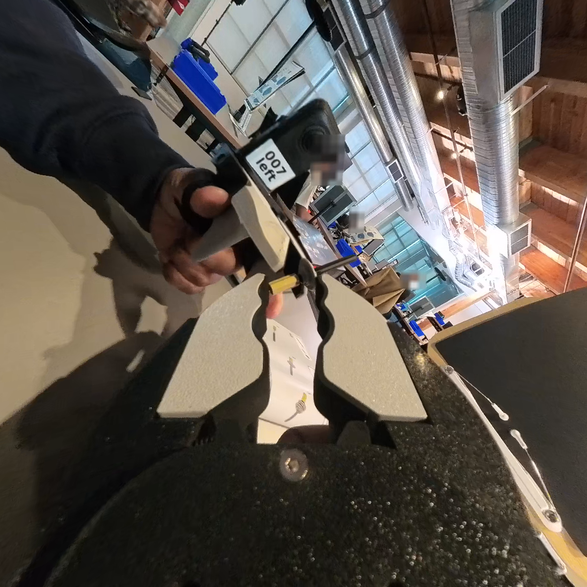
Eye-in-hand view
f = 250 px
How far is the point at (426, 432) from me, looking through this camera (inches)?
Roughly 2.4 inches.
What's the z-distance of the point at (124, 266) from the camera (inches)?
8.8 inches from the camera.
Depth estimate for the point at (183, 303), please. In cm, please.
Maybe 25.5 centimetres.
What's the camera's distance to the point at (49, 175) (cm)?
22.0 centimetres from the camera.
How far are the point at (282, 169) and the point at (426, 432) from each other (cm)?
They're about 23.2 centimetres apart.
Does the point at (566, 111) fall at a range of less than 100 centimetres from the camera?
Nope
